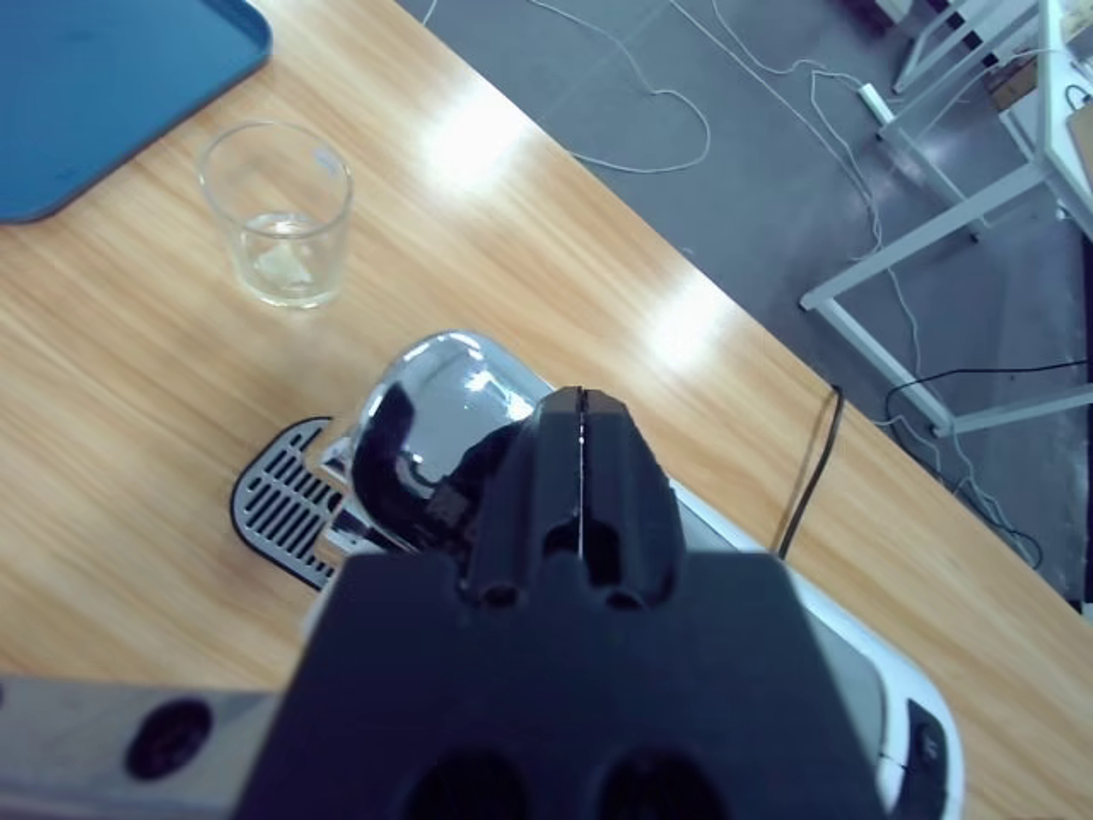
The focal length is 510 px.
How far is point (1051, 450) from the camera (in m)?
2.15
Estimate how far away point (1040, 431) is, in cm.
216.1
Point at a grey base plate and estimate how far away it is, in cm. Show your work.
Position in the image: (282, 503)
Endpoints: (279, 564), (292, 426)
Size in the image = sqrt((292 - 279)^2 + (564 - 426)^2) = 139 px
True size: about 7.4 cm
Distance from the camera = focal length * true size / size in the image = 510 * 7.4 / 139 = 27.2 cm
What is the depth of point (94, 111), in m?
0.30
